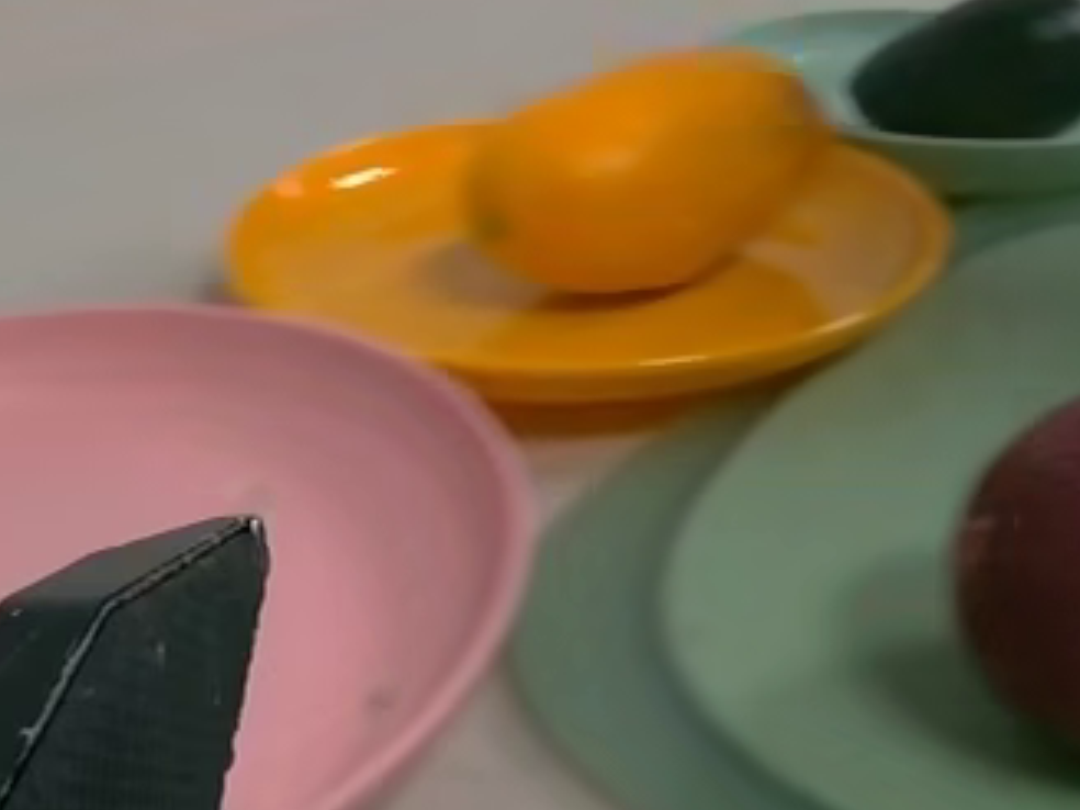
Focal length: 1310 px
To swap the avocado and the fruit located at (617, 186), which way should someone at the camera slide the fruit located at (617, 186), left or right?
[A] right
[B] left
Answer: [A]
Suppose someone rolled the avocado directly at the fruit located at (617, 186). Would it head toward the right or left of the photo?
[A] left
[B] right
Answer: [A]
